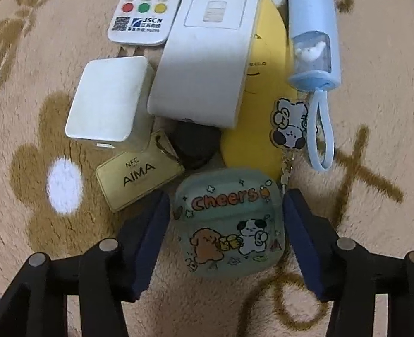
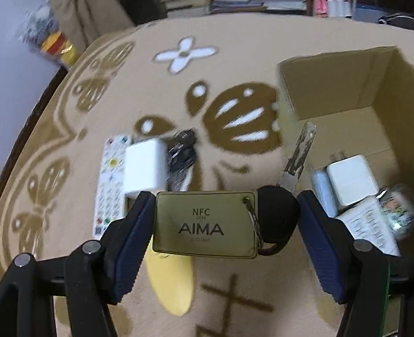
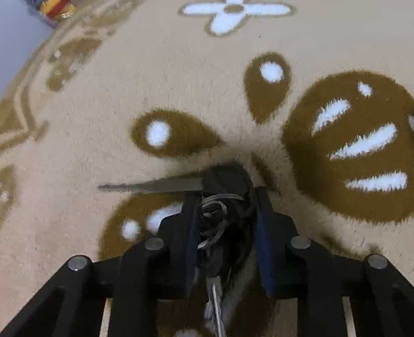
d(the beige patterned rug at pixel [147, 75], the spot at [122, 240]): 0.132 metres
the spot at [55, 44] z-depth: 0.298 metres
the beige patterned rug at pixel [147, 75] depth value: 0.199 metres
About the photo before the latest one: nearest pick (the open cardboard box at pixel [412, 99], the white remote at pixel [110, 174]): the open cardboard box
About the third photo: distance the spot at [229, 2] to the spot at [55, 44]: 0.262 metres
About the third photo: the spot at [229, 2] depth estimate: 0.227 metres
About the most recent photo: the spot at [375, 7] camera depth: 0.193 metres
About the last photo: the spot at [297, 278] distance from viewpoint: 0.067 metres
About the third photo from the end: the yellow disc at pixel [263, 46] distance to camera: 0.141 metres
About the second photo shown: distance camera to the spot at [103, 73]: 0.466 metres
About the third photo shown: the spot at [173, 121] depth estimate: 0.172 metres
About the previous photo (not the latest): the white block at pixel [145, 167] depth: 0.299 metres
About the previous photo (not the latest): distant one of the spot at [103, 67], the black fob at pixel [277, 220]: the spot at [103, 67]
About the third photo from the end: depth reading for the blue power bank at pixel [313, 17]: 0.118 metres
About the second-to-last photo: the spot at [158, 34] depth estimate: 0.477 metres
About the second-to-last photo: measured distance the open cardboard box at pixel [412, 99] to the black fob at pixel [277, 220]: 0.223 metres
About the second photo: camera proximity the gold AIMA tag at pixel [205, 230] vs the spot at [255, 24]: the gold AIMA tag at pixel [205, 230]
